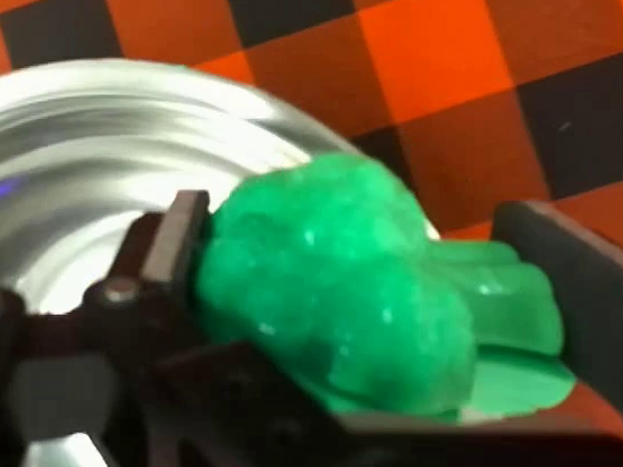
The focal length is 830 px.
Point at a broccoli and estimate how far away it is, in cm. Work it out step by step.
Pixel: (342, 283)
Edge pixels: (221, 205), (552, 406)
Size in the image = √((552 - 221)² + (406 - 205)²) = 387 px
True size ≈ 6.9 cm
Depth = focal length × true size / size in the image = 830 × 6.9 / 387 = 14.8 cm
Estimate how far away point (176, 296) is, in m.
0.13
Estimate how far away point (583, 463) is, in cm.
9.2
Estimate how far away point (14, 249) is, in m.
0.29
